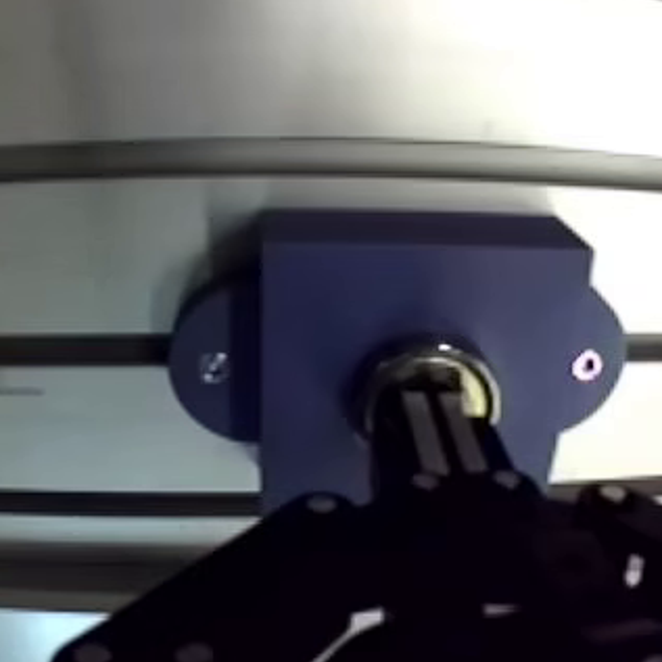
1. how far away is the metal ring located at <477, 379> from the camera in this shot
About 175 mm
